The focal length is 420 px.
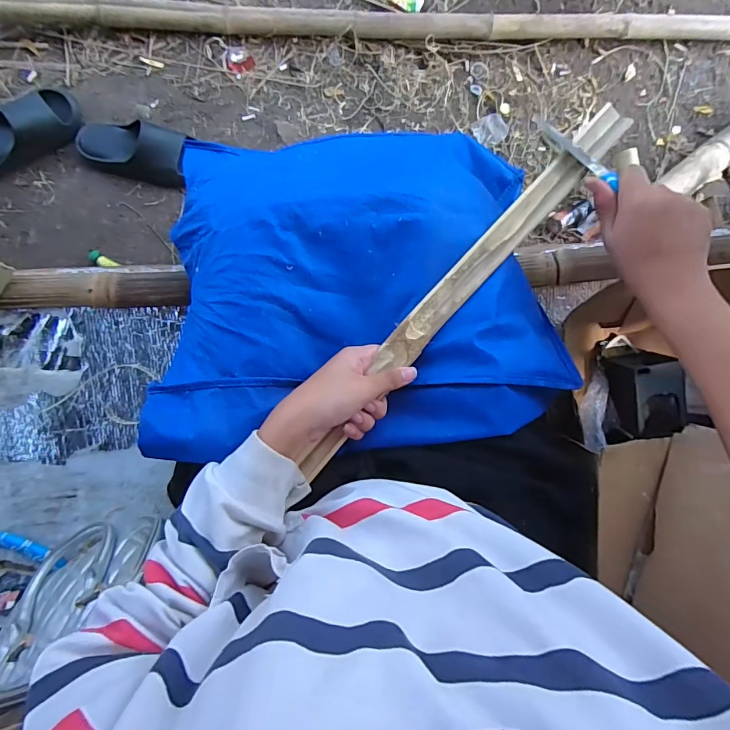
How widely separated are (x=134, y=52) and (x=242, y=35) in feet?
0.86

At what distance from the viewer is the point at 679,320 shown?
36.1 cm

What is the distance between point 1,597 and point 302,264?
1.812 ft

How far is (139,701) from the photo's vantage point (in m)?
0.23

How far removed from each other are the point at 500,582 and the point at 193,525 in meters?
0.23

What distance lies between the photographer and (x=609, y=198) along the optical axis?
0.38 m

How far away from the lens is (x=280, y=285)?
39.5 cm

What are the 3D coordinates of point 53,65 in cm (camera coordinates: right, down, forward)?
(-74.3, -71.6, 92.6)

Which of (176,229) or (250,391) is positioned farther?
(176,229)

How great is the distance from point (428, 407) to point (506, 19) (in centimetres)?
111.7

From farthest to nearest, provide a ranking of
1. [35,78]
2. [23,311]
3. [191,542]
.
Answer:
[35,78] → [23,311] → [191,542]

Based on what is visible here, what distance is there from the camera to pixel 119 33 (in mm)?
940

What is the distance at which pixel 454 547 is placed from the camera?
1.026 feet

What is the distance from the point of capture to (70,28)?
92.2cm

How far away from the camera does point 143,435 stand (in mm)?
358

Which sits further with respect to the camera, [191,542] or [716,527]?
[716,527]

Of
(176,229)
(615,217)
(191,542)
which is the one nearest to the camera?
(191,542)

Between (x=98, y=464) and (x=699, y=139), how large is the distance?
1527 millimetres

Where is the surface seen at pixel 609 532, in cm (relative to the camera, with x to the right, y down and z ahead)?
(25.7, 17.5, 47.1)

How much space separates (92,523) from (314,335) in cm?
38.3

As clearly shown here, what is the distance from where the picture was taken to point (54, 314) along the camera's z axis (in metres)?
0.48

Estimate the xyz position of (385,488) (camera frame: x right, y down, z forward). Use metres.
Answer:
(0.017, 0.104, 0.373)
